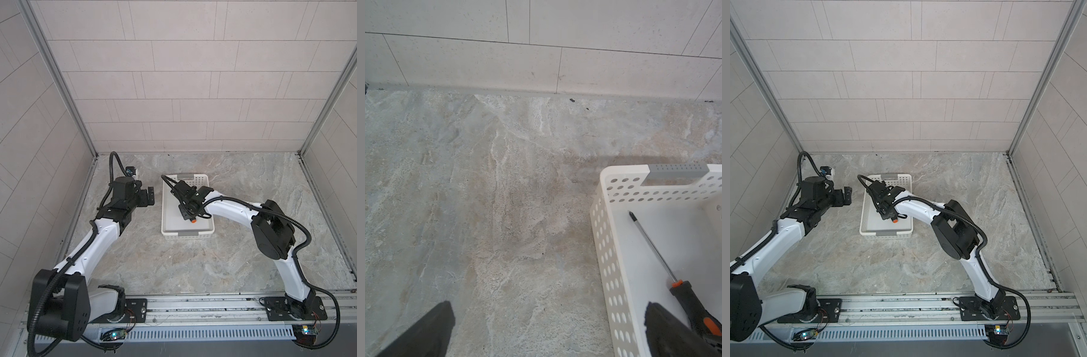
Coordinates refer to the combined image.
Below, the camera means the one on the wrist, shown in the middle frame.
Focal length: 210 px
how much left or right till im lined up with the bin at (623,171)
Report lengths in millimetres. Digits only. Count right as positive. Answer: 78
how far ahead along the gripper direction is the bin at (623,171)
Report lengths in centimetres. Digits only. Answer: 15.1
